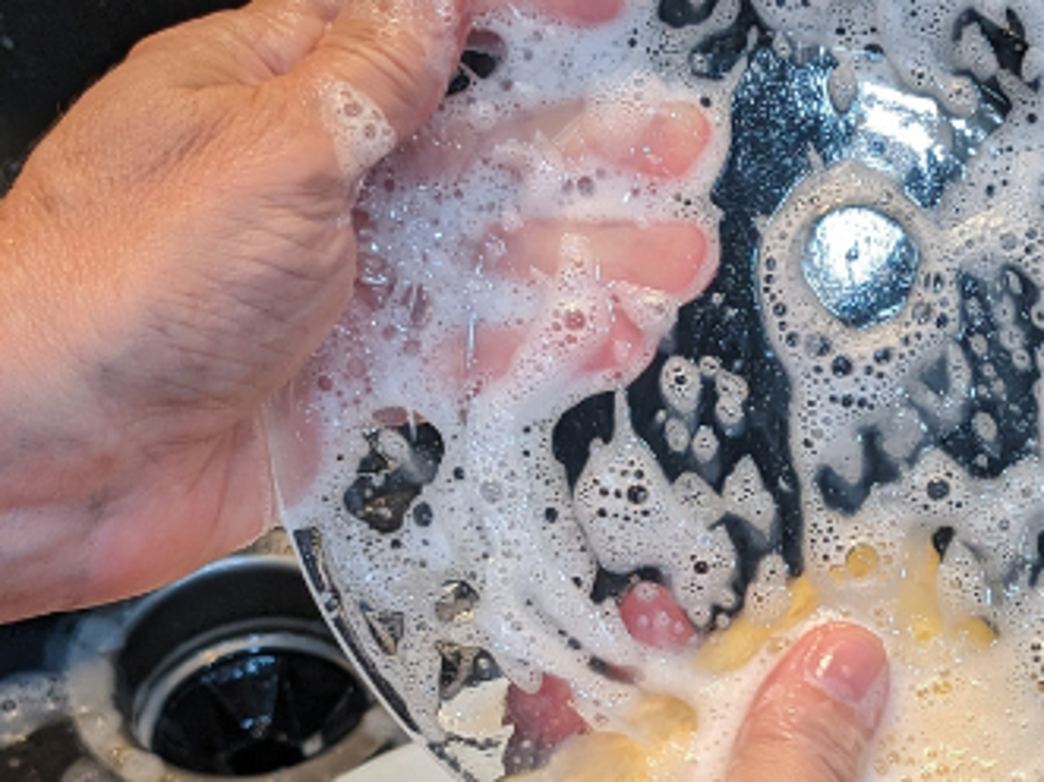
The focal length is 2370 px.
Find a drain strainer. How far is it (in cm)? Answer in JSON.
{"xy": [222, 688], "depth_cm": 80.6}
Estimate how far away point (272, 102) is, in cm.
55.5
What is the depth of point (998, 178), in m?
0.619
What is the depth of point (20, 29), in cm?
77.9
